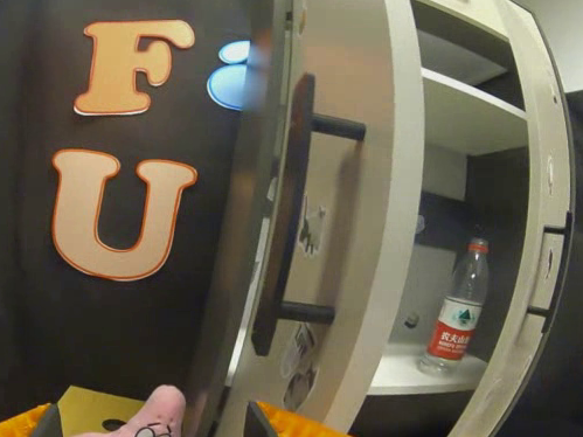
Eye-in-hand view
The estimated depth of pixel x=118, y=258 from the camera is 72.3 cm.
Of pixel x=280, y=92 and pixel x=442, y=125, the camera is closer to pixel x=280, y=92.
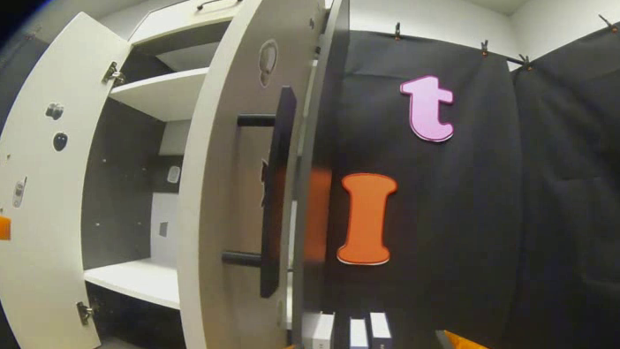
The estimated depth of pixel x=332, y=62 from the camera is 48.6 cm.
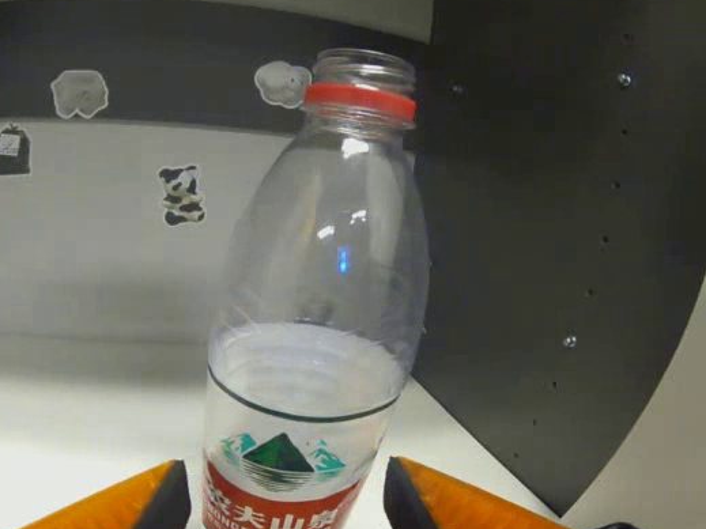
The estimated depth of pixel x=299, y=7 from the camera is 29.8 cm.
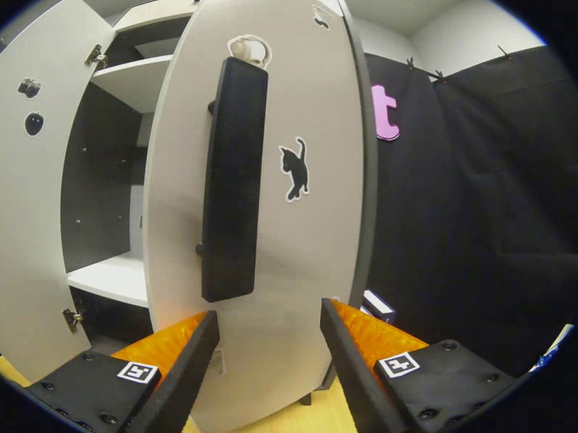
The estimated depth of pixel x=124, y=321 from the camera is 45.6 cm.
